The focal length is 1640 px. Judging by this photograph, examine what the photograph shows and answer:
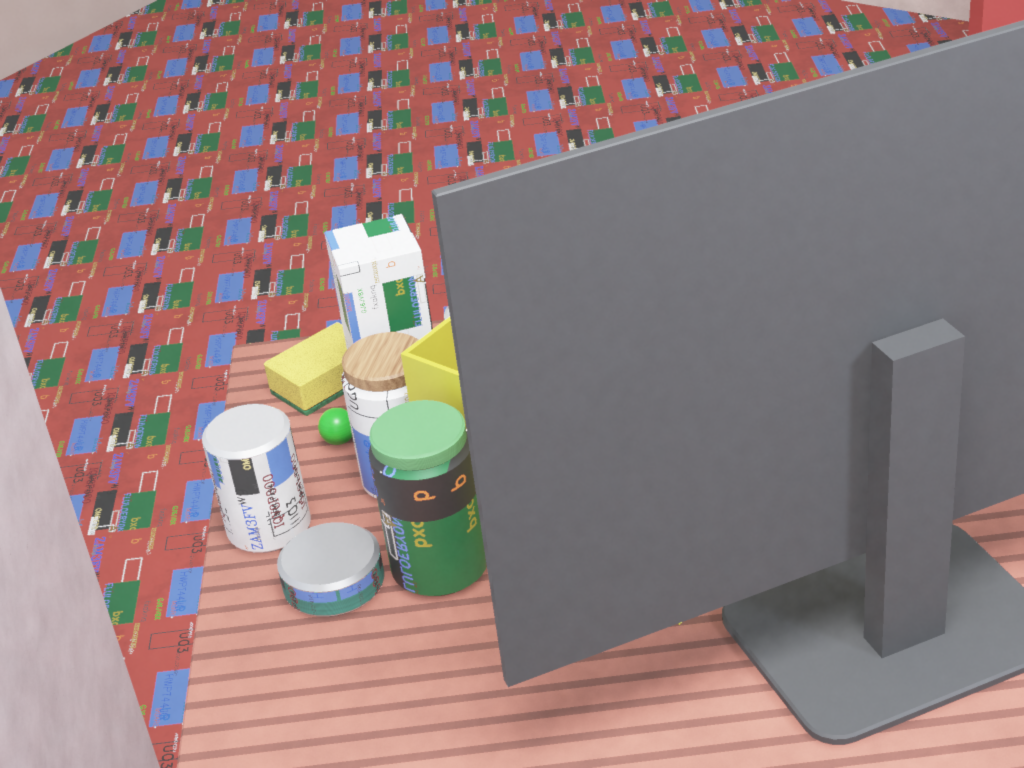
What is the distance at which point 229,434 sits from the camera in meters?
1.367

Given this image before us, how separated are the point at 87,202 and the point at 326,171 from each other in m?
0.545

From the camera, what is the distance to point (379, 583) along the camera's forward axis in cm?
134.8

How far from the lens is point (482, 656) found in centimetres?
128.0

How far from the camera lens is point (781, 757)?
1.167 meters

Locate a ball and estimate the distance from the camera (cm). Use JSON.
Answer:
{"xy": [335, 426], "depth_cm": 150.3}

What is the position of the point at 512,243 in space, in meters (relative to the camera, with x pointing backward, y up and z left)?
(-0.937, 0.080, 0.000)

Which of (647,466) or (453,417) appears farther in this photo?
(453,417)

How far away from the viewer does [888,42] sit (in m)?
3.970

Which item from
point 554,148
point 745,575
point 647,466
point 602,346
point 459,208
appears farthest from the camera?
point 554,148

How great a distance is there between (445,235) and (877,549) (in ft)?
1.448

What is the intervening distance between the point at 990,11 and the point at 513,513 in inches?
77.41

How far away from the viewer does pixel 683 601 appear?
1.146 metres

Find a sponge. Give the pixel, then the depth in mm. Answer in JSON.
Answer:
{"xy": [309, 371], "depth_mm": 1562}

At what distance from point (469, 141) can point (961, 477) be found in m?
2.685

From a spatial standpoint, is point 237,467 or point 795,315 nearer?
point 795,315

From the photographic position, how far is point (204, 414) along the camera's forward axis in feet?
9.798

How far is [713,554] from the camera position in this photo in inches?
44.61

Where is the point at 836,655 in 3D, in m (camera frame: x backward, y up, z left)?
(-1.229, -0.203, -0.243)
